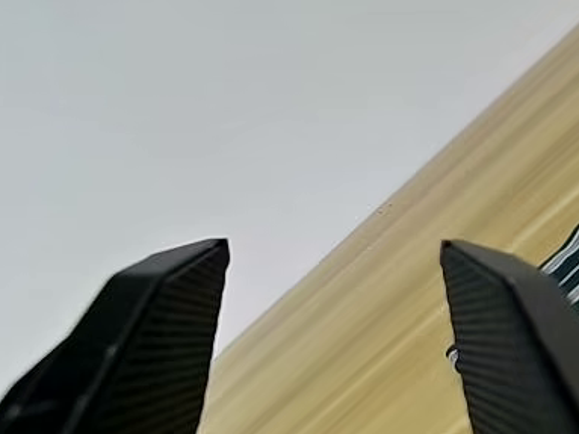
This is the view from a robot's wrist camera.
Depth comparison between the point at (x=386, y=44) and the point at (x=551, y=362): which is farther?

The point at (x=386, y=44)

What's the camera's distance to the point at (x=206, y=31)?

55.3 cm

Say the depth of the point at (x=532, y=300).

6.6 cm

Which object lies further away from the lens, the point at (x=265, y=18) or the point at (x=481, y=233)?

The point at (x=265, y=18)

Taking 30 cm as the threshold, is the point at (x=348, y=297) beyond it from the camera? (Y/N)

Y

